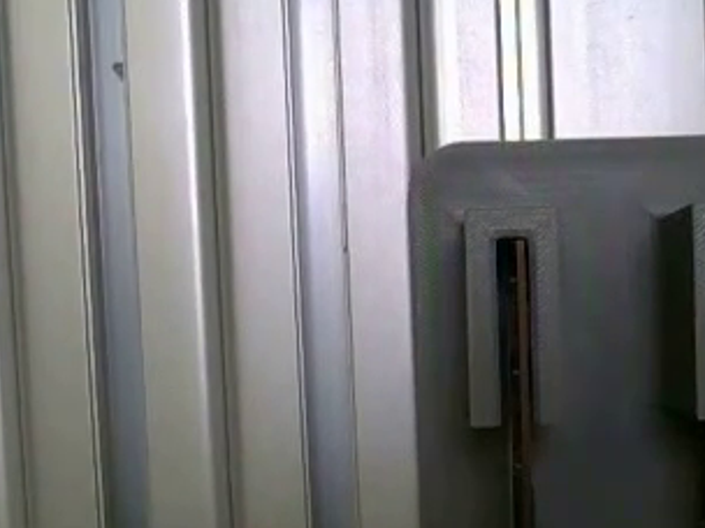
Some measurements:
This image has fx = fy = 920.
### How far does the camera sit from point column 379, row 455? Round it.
Approximately 17 cm.

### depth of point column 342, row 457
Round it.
Approximately 17 cm.

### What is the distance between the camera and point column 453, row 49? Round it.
Approximately 18 cm.

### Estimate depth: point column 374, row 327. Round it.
Approximately 17 cm.

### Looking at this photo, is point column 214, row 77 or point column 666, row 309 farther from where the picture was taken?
Point column 214, row 77.

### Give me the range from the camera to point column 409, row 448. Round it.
Approximately 17 cm.

